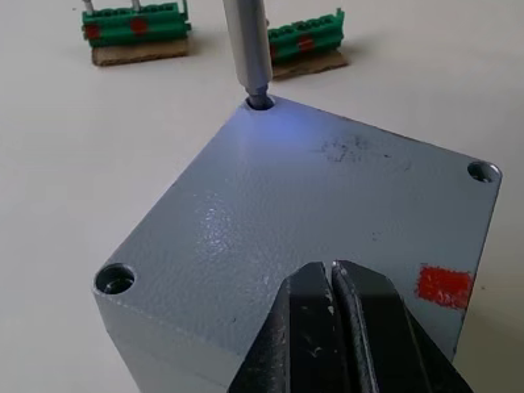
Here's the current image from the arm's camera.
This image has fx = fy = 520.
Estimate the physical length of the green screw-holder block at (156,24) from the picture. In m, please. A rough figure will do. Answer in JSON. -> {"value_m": 0.05}
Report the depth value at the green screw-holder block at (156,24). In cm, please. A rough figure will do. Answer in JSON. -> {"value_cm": 23}
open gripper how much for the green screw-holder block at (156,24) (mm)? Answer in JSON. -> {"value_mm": 14}
